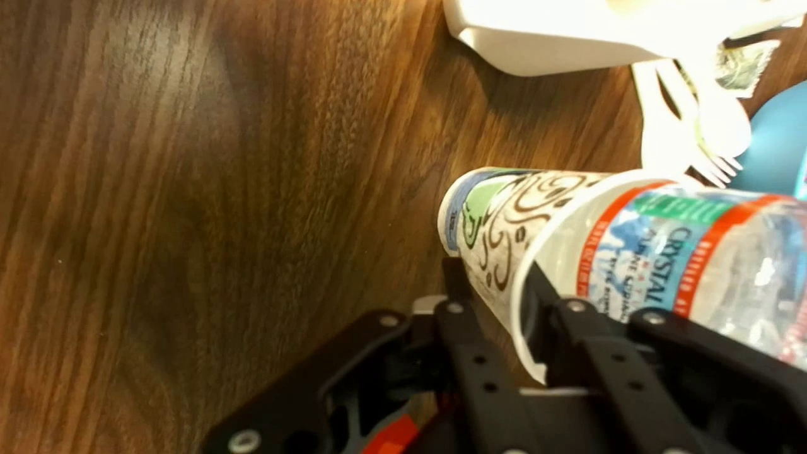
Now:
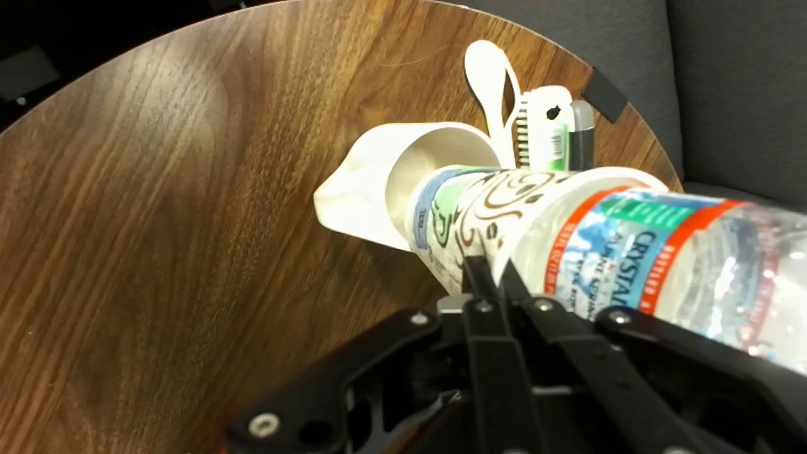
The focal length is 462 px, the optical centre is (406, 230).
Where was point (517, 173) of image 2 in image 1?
moved
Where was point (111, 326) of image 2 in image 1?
[171, 244]
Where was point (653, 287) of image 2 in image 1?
moved
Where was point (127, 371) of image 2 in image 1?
[201, 306]
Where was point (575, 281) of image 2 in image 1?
moved
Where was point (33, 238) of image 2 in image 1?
[35, 115]
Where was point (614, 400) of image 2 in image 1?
on the gripper
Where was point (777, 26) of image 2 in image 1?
out of view
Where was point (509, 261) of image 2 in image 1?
moved
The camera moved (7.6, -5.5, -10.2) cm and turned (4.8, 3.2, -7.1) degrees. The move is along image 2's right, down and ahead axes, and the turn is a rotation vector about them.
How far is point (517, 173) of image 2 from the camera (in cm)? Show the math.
In image 1: it moved, so can't triangulate
Depth ~ 19.4 cm
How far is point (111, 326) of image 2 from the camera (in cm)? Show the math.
In image 1: (171, 244)
Lens distortion: small
Corrected for the turn = (171, 244) rotated by (-4.8, -3.2, 7.1) degrees = (134, 252)
Shift in y = 252 - 326 = -74 px
Pixels from centre = 252 - 230 = 22 px
Depth = (focal length * move down - pixels from centre * move ahead) / shift = (462 * (-5.5) - 22 * (-10.2)) / (-74) = (-2541 - (-224.4)) / (-74) = -2316.6 / (-74) = 31.3 cm
